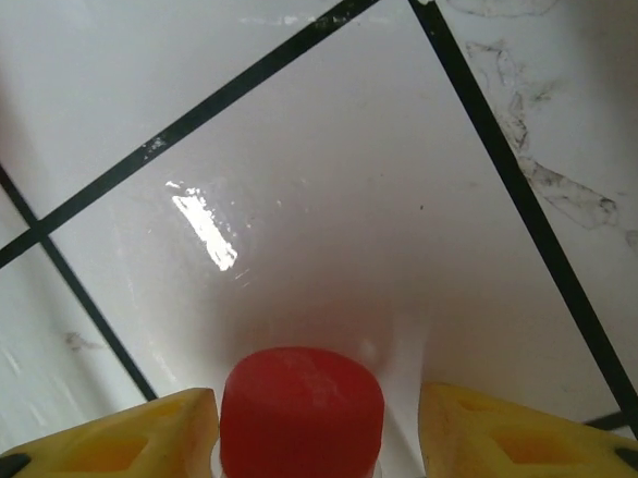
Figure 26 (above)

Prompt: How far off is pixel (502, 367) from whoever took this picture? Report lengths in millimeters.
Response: The depth is 92 millimeters.

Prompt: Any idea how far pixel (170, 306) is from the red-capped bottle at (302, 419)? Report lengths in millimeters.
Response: Estimated: 45 millimeters.

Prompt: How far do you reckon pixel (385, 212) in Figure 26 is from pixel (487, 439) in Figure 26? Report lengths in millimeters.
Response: The distance is about 44 millimeters.

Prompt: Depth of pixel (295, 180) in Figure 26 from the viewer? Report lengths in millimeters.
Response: That's 90 millimeters.

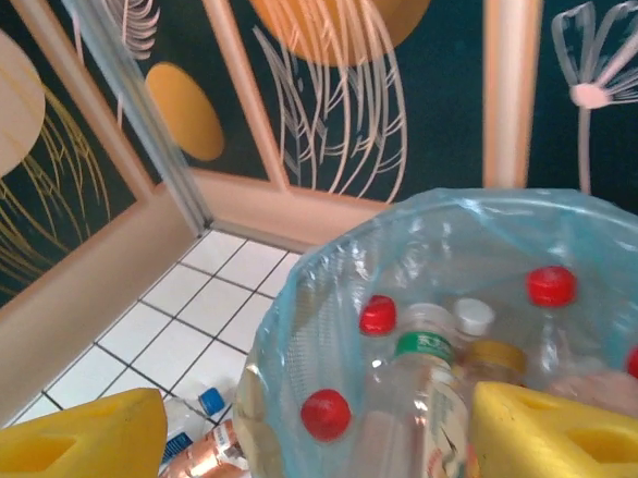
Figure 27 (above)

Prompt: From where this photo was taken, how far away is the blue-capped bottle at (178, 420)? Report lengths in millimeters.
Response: It's 529 millimeters away.

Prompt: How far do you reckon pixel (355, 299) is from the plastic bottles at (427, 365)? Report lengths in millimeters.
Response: Close to 67 millimeters.

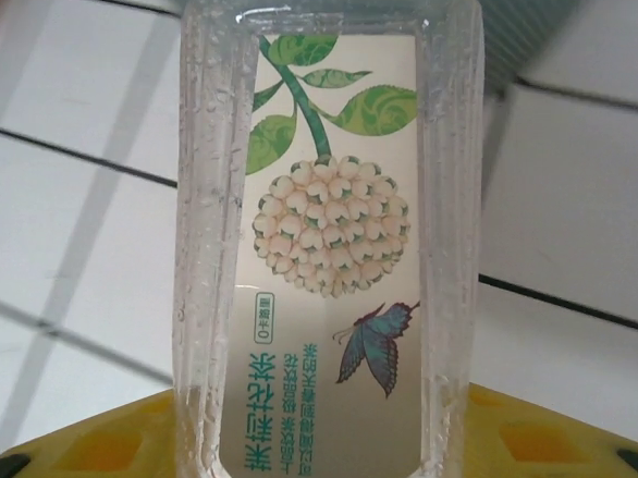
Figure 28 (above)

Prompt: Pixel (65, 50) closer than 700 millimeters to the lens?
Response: Yep

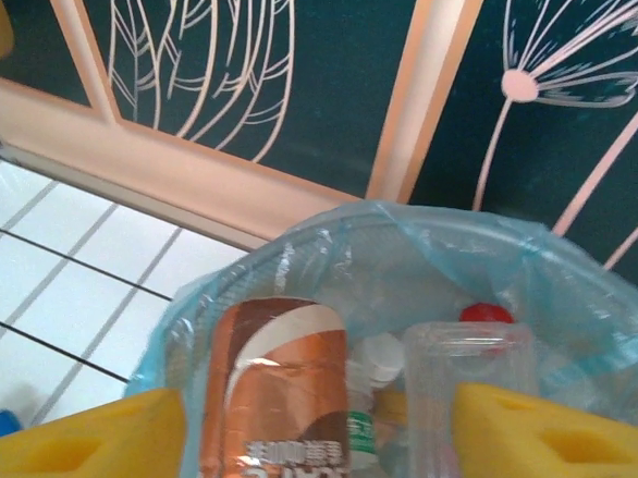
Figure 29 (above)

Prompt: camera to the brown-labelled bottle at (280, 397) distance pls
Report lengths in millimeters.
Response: 152 millimeters or so.

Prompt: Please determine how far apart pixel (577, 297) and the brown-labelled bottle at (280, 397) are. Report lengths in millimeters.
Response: Around 157 millimeters, point to point.

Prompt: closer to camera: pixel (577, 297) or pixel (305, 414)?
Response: Pixel (305, 414), I think.

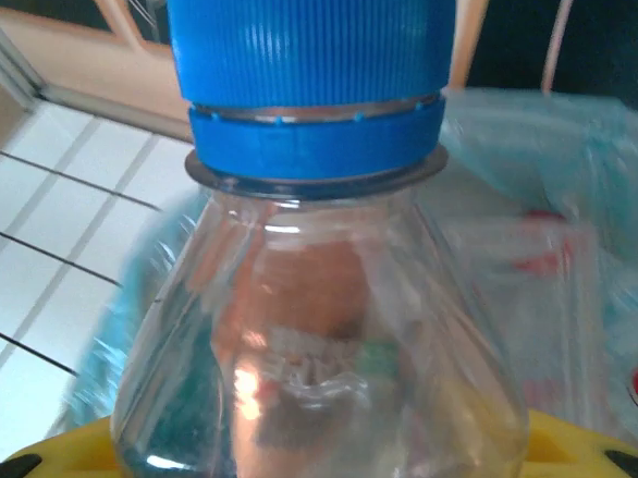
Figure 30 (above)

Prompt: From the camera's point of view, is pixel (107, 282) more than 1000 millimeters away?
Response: Nope

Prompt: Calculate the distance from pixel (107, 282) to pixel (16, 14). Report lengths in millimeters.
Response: Around 367 millimeters, point to point.

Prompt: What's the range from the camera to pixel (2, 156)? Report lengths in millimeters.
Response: 574 millimeters from the camera.

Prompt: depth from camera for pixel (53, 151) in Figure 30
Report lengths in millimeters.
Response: 569 millimeters, roughly.

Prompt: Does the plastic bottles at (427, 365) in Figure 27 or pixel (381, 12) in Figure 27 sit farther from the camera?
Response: Pixel (381, 12) in Figure 27 is farther.

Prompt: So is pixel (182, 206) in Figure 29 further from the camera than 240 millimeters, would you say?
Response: Yep

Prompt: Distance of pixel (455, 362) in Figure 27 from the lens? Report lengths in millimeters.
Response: I'd say 291 millimeters.

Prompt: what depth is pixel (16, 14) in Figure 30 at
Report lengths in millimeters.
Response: It's 534 millimeters away.

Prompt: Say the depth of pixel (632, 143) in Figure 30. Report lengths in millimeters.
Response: 162 millimeters or so.

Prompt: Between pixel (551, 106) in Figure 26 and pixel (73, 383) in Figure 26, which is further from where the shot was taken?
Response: My answer is pixel (73, 383) in Figure 26.

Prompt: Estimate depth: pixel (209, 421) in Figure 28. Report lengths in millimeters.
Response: Close to 81 millimeters.

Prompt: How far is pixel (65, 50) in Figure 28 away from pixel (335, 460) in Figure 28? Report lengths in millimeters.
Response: Looks like 298 millimeters.

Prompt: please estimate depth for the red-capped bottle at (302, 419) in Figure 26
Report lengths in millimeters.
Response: Somewhere near 77 millimeters.

